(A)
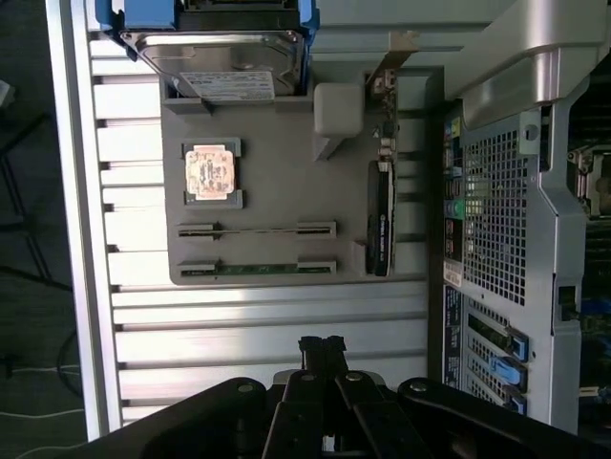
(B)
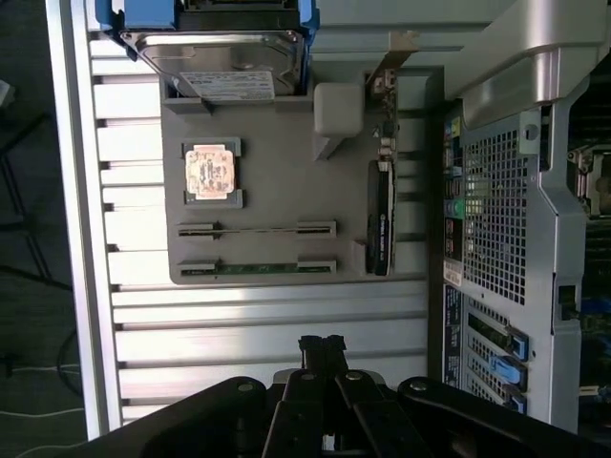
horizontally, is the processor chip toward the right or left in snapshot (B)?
left

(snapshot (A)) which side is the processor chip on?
left

